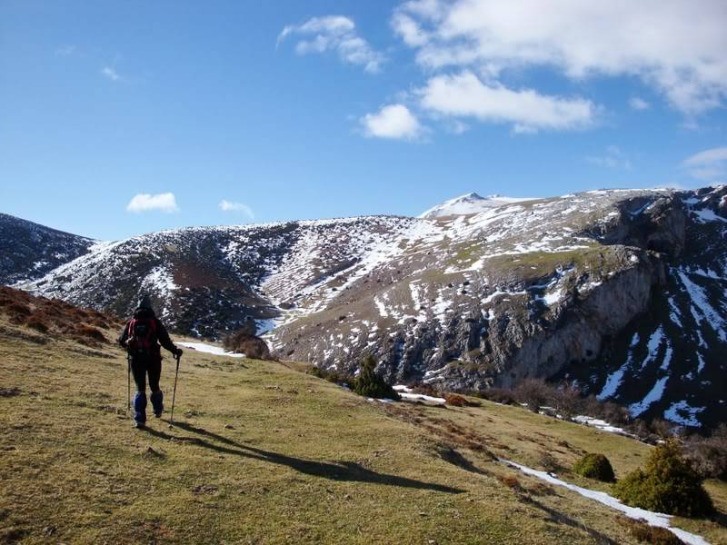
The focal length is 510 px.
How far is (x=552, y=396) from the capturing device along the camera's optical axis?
261 ft

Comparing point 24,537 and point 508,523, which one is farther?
point 508,523

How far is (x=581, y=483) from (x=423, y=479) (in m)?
13.7

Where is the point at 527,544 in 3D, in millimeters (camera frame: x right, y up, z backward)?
(3798, -6301, -11898)

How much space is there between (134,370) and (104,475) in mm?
4283

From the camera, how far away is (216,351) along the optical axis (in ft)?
133

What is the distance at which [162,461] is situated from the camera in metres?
12.7

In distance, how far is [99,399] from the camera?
17.4 meters

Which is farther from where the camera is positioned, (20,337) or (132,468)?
(20,337)

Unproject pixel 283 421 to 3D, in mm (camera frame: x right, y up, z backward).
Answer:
(-3159, -5837, -20188)

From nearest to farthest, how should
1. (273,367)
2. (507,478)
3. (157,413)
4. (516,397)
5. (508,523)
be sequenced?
(508,523) < (157,413) < (507,478) < (273,367) < (516,397)

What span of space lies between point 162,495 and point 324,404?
47.3 feet

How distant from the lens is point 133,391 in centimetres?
1986

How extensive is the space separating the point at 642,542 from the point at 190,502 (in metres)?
13.5

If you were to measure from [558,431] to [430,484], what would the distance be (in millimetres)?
32385

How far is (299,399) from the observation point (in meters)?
25.3

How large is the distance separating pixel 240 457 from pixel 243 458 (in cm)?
11

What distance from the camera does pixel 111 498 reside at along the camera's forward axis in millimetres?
10375

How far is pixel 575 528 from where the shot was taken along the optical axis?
46.8ft

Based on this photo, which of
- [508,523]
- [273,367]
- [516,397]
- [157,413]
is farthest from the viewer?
[516,397]

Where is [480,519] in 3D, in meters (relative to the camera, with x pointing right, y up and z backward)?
(2.91, -6.15, -12.81)

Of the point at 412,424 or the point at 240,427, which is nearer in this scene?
the point at 240,427

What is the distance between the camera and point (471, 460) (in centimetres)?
2173
